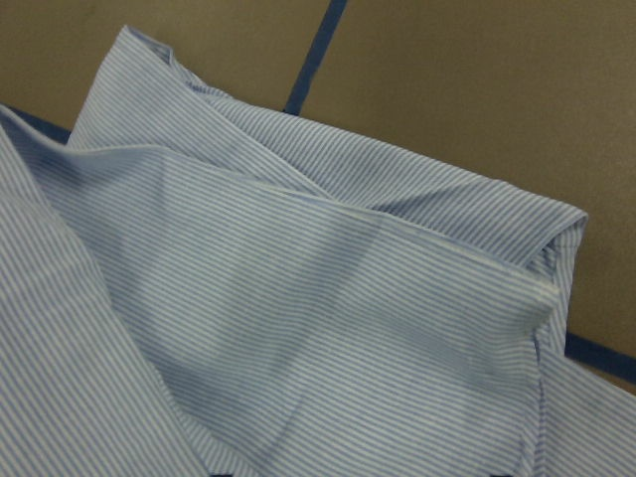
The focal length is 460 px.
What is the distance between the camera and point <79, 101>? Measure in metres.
0.293 m
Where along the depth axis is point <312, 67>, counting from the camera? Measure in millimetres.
251 mm
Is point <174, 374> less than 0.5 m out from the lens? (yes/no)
Yes
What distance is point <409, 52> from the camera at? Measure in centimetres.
23.6 cm
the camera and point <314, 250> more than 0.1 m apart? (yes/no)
Yes
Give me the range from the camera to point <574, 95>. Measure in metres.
0.208 m
